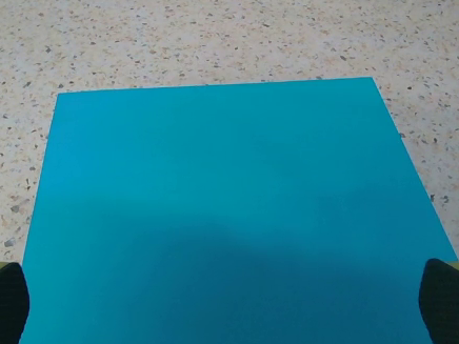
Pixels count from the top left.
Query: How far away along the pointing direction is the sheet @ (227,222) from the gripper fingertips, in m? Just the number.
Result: 0.083
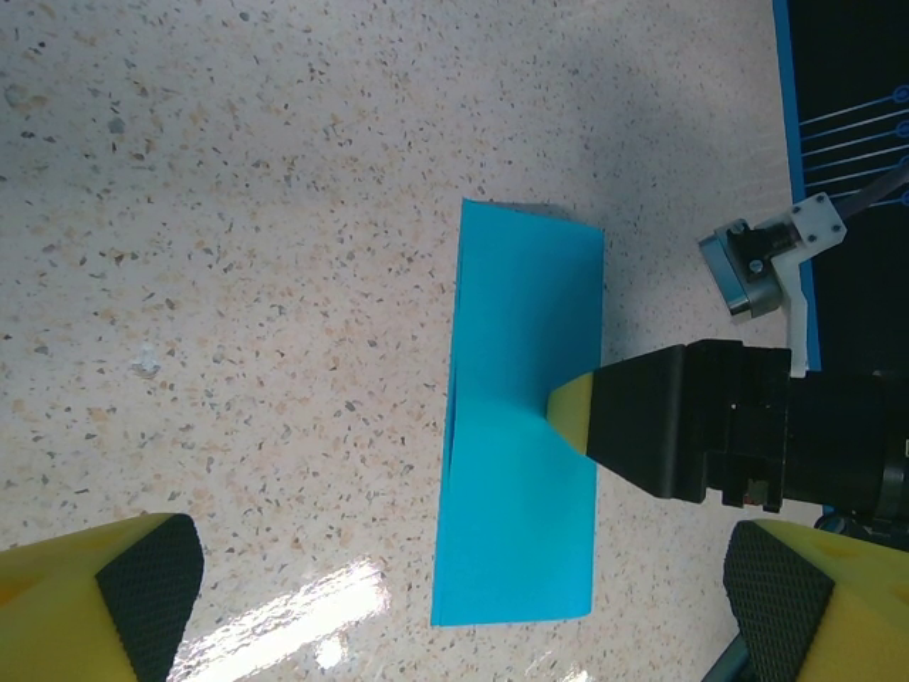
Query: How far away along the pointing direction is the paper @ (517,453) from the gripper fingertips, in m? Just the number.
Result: 0.142
